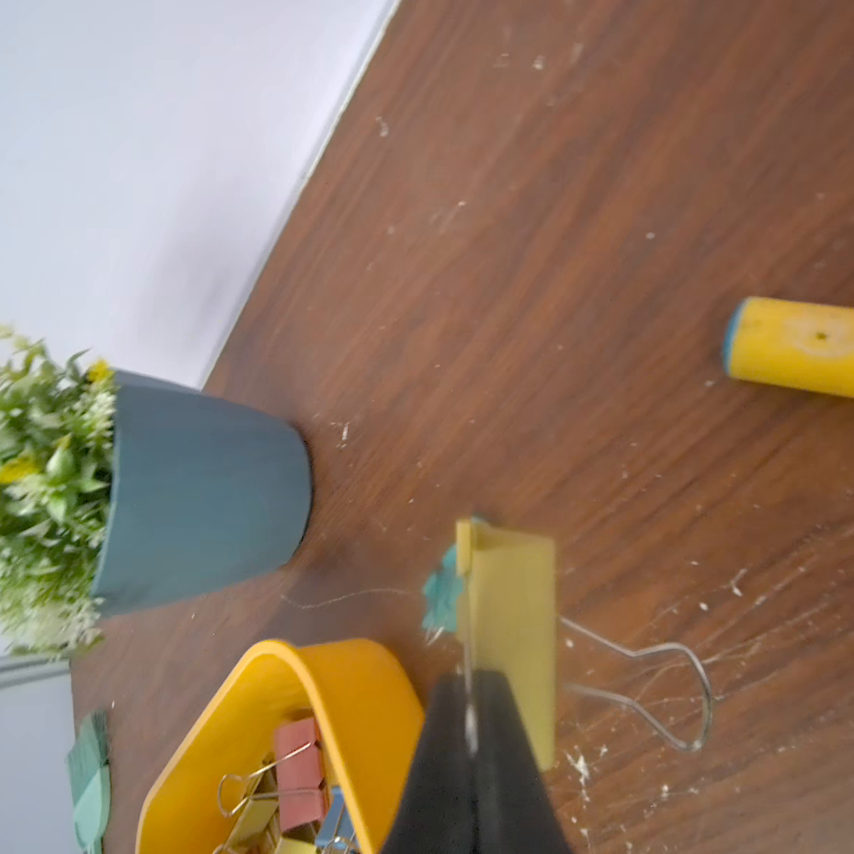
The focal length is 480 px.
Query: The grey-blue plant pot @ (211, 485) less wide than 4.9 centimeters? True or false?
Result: False
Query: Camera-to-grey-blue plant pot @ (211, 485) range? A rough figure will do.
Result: Approx. 27 centimeters
